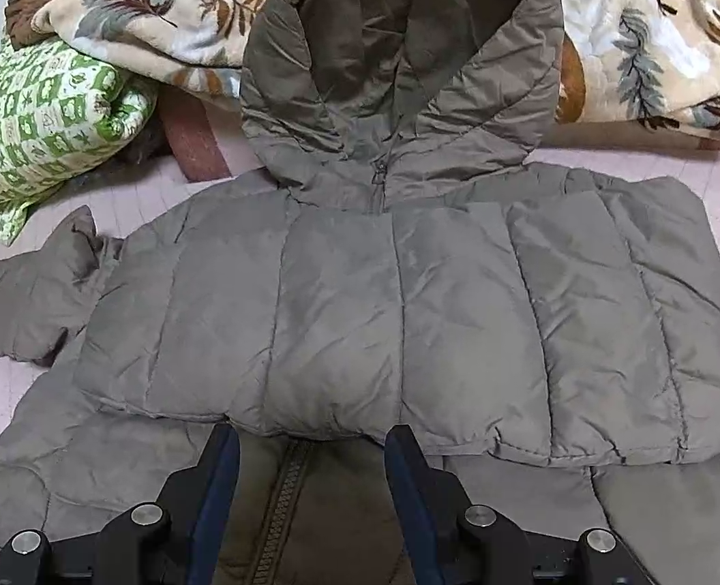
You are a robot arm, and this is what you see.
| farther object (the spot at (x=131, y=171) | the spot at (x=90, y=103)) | spot at (x=131, y=171) |
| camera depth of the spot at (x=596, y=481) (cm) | 15.8 |
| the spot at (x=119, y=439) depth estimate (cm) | 21.1 |
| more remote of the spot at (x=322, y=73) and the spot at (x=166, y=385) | spot at (x=322, y=73) |
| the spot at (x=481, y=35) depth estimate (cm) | 29.9 |
